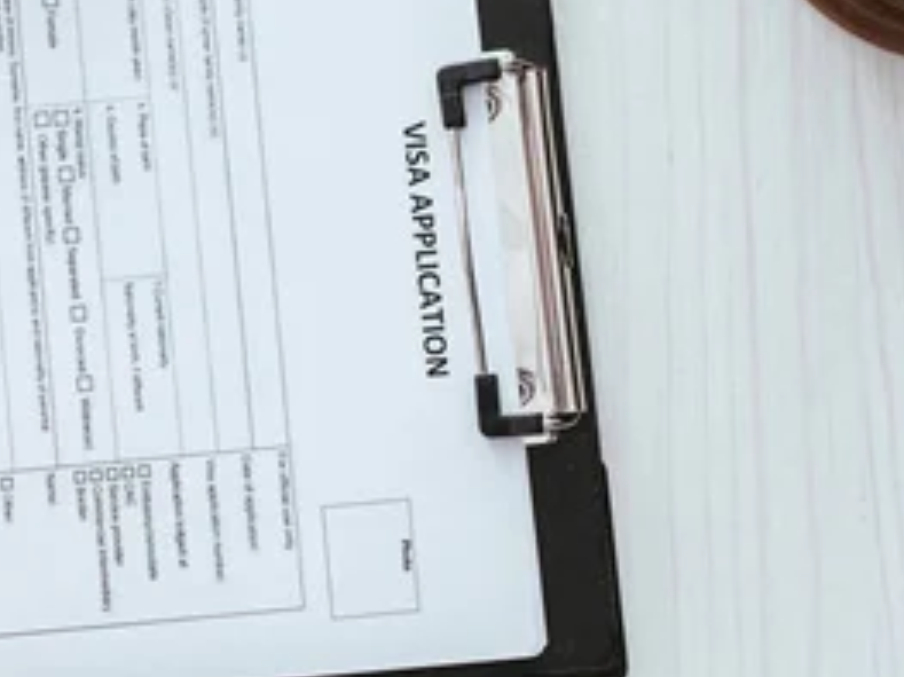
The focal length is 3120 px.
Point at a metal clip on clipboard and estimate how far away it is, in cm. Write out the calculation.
Pixel: (520, 249)
Edge pixels: (496, 56), (541, 445)
Span in pixels = √((541 - 496)² + (445 - 56)²) = 392 px
Real span ≈ 9.8 cm
Depth = focal length · real span / span in pixels = 3120 · 9.8 / 392 = 78.0 cm
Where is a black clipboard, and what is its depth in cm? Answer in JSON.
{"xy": [555, 465], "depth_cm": 79.5}
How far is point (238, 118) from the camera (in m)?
0.801
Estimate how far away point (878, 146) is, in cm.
80.3
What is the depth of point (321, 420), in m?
0.798
